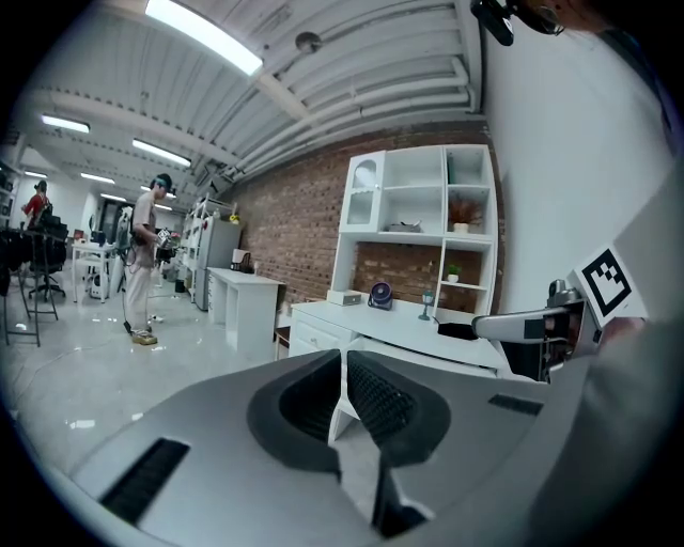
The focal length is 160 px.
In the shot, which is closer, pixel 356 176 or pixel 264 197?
pixel 356 176

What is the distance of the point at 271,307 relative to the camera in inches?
66.94

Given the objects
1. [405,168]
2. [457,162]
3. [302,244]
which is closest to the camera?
[457,162]

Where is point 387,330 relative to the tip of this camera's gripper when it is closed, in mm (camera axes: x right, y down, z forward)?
(183, 208, 571)

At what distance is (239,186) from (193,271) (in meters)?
2.023

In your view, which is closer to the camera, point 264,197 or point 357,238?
point 357,238

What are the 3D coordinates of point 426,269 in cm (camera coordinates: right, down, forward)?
(62.0, -1.6, 113.8)

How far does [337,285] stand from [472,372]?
965 mm

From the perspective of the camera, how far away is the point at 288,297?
1.821 metres

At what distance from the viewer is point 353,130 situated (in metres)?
1.484

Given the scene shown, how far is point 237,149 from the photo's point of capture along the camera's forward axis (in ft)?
7.159

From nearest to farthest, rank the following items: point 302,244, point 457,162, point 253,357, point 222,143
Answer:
point 457,162 < point 253,357 < point 302,244 < point 222,143

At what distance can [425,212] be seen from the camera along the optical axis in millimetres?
1098

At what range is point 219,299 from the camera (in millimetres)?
1865

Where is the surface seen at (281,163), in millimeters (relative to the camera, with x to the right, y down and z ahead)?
(-1012, -1744, 2228)

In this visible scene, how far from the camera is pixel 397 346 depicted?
1.956 ft

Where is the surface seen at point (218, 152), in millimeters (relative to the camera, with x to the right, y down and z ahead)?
(-2272, -2167, 2070)

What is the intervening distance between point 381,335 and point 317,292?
3.575 ft

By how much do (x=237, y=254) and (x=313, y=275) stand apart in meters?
1.439

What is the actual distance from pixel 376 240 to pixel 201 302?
2.730 m

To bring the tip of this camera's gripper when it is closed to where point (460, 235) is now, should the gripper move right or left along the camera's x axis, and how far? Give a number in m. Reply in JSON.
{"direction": "right", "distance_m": 0.645}

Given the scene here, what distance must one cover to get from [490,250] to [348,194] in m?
1.003

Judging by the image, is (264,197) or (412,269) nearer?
(412,269)

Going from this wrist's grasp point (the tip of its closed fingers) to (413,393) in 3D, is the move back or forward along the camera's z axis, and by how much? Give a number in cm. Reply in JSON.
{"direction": "back", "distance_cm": 5.9}

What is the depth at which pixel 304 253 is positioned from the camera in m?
1.756

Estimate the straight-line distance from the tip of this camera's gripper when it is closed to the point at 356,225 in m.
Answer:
1.058

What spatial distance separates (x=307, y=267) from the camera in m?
1.714
